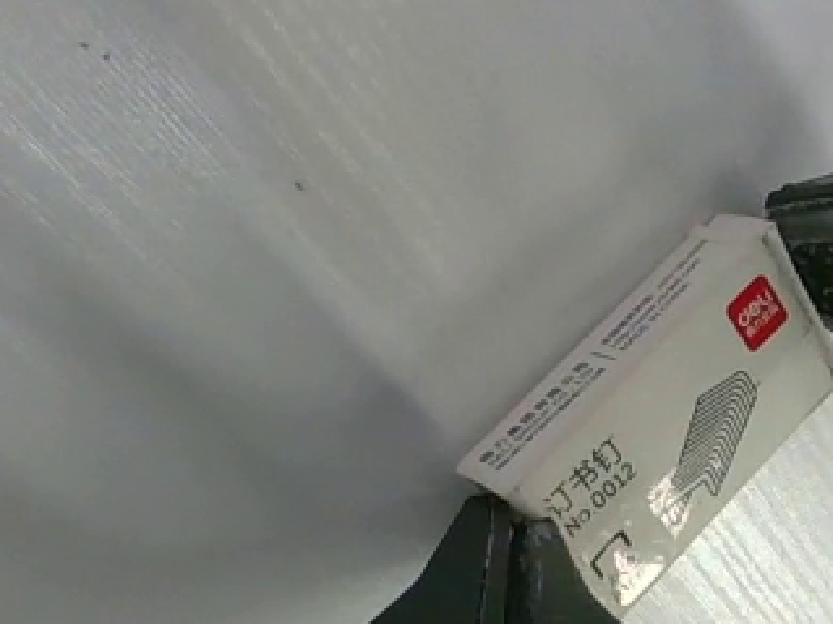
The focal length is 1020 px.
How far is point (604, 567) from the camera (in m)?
0.142
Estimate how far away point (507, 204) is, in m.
0.139
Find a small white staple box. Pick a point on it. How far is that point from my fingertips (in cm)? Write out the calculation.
Where the fingertips would meet: pixel (505, 532), depth: about 14.9 cm
Small white staple box: pixel (659, 439), depth: about 14.2 cm
Ahead = object depth - fingertip depth = 14.2 - 14.9 = -0.7 cm
Right of the fingertips: about 2.1 cm
Down from the fingertips: about -1.4 cm
Total distance = sqrt(ahead^2 + right^2 + down^2) = sqrt((-0.7)^2 + 2.1^2 + (-1.4)^2) = 2.6 cm
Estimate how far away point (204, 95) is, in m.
0.115
